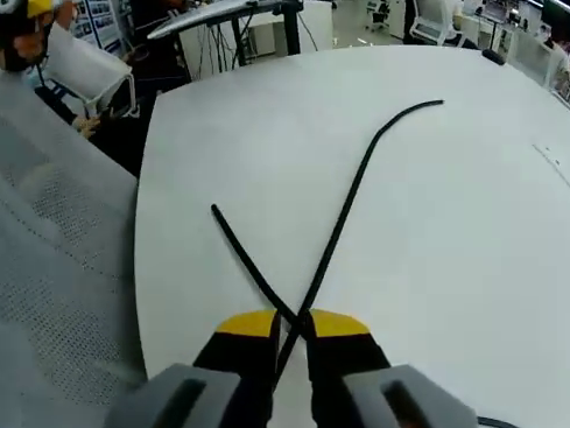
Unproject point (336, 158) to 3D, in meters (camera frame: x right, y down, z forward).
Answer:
(0.054, -0.059, 0.253)

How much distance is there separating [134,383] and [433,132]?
42.3cm

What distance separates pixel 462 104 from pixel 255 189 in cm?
37.6

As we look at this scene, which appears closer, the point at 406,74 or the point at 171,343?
the point at 171,343

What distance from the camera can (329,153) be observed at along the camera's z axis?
0.846 ft

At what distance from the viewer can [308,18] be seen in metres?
1.46

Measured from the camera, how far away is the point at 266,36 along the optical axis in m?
2.19

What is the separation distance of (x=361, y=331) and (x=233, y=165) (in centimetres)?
22.0

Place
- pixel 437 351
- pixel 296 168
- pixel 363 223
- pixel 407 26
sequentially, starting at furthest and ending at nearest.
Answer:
pixel 407 26
pixel 296 168
pixel 363 223
pixel 437 351

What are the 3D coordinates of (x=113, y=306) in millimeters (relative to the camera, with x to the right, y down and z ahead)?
(-158, 86, 175)

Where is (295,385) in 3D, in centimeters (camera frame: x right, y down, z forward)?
(0.5, 11.2, 13.3)

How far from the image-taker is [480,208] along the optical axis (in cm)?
19.1

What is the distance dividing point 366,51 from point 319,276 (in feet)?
1.81

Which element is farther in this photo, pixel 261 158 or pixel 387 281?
pixel 261 158

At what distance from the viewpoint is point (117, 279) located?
193 mm

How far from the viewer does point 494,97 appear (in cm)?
33.2

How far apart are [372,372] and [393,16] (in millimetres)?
4673

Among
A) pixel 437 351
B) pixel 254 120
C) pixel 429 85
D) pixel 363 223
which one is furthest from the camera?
pixel 429 85

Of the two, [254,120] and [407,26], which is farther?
[407,26]

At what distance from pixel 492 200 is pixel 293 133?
0.25 metres

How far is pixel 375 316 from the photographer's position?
15.4 cm

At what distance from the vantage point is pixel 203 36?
1325 mm

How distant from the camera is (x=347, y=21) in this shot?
11.769ft
